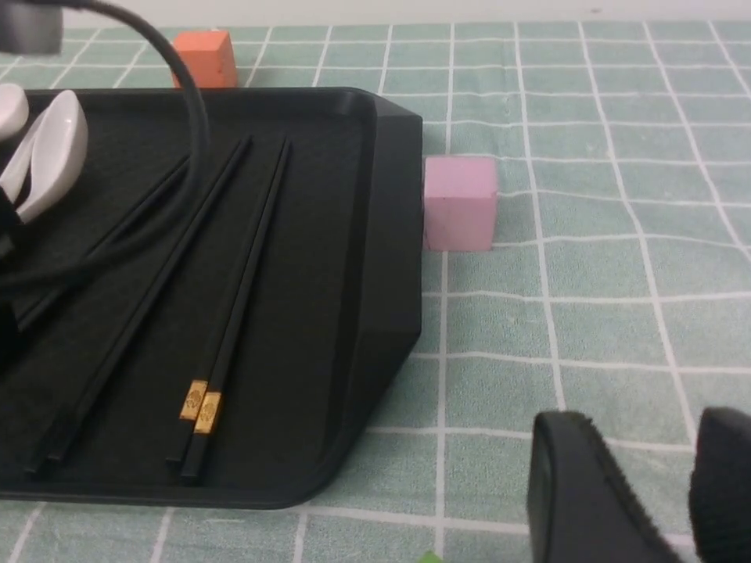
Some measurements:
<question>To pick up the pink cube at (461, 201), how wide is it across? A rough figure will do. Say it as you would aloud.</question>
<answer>Four centimetres</answer>
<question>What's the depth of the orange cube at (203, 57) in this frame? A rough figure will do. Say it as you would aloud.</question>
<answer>Forty-eight centimetres</answer>
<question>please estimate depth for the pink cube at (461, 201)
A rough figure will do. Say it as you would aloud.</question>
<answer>Thirty-five centimetres</answer>
